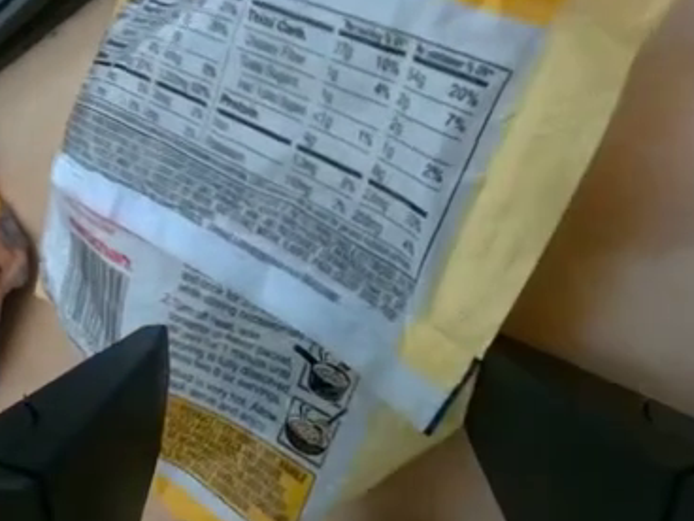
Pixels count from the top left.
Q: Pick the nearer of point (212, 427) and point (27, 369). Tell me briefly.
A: Of point (212, 427) and point (27, 369), the camera is closer to point (212, 427).
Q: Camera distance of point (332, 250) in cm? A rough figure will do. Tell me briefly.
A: Point (332, 250) has a depth from the camera of 10 centimeters.
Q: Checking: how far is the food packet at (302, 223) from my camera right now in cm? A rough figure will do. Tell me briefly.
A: The range from the camera to the food packet at (302, 223) is 10 centimeters.
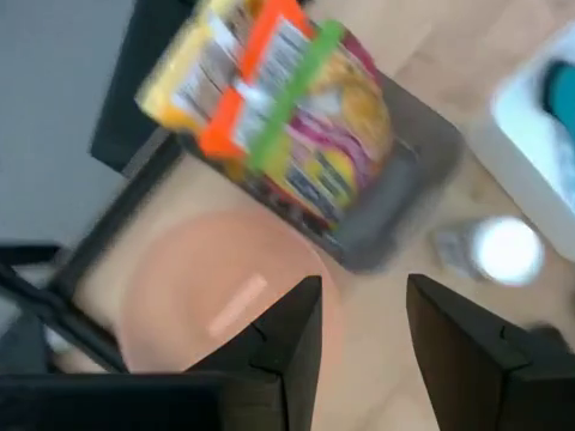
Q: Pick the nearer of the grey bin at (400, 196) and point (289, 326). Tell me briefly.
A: Of the grey bin at (400, 196) and point (289, 326), the camera is closer to point (289, 326).
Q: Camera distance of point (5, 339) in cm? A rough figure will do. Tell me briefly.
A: Point (5, 339) has a depth from the camera of 35 centimeters.
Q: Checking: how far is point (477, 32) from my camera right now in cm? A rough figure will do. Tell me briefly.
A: The range from the camera to point (477, 32) is 36 centimeters.
